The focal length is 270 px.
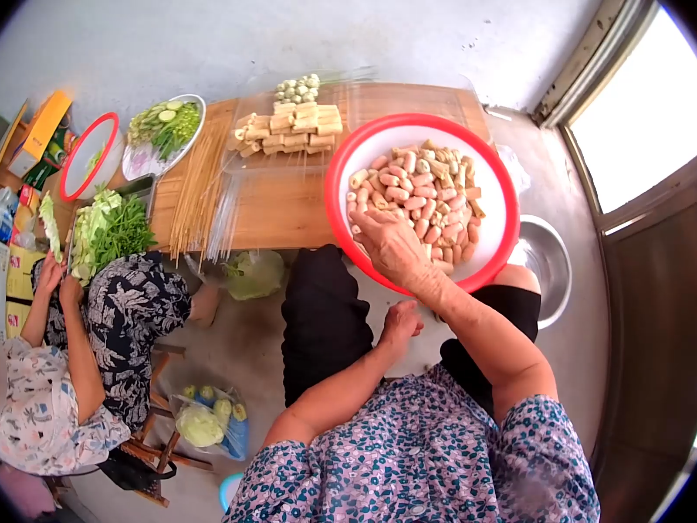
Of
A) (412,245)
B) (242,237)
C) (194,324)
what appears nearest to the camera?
(412,245)

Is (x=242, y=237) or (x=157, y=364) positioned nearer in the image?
(x=242, y=237)

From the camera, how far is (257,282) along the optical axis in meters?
0.793

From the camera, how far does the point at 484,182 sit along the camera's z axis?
52.2cm

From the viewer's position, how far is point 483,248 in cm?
51.5

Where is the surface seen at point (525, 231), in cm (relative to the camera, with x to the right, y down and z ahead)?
(59.6, -9.9, 75.5)

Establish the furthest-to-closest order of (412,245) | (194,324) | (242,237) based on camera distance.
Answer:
(194,324) > (242,237) > (412,245)

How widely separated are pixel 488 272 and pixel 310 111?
1.609 feet

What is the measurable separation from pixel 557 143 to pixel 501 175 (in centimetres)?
100.5

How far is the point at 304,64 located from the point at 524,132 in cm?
102.3

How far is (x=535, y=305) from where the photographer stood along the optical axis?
1.187 feet

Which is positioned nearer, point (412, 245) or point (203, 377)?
point (412, 245)

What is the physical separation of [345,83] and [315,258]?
503 mm

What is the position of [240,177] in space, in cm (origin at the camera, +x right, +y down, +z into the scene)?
(-26.9, -21.1, 60.9)

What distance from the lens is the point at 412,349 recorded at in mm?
838

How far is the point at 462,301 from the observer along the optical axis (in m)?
0.315

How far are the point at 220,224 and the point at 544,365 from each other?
26.79 inches

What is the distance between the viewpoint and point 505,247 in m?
0.432

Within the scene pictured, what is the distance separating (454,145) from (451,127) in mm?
101

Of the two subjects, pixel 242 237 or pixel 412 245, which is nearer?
pixel 412 245

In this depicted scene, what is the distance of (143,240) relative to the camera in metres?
0.517

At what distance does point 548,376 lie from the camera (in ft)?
0.763

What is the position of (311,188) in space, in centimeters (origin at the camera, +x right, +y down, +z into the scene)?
(-8.5, -16.6, 59.4)
